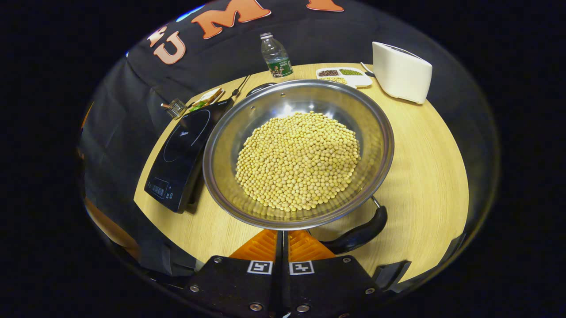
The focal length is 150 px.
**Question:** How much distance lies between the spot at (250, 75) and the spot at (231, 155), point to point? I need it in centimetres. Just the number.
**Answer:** 56.2

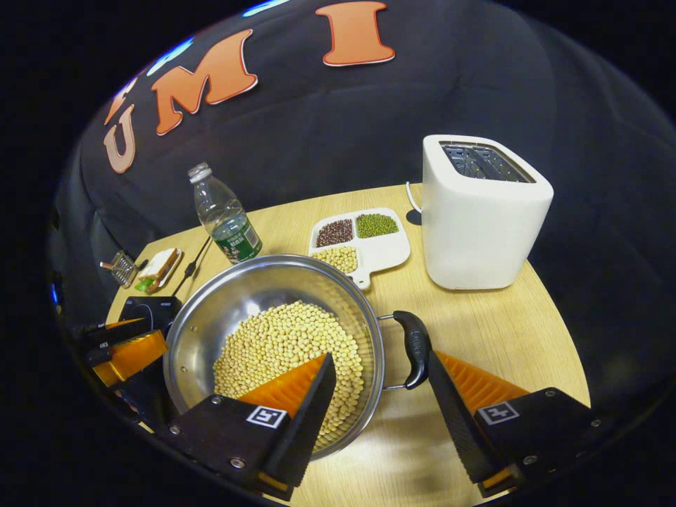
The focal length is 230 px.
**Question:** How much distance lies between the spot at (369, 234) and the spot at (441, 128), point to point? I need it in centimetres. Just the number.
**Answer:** 35.6

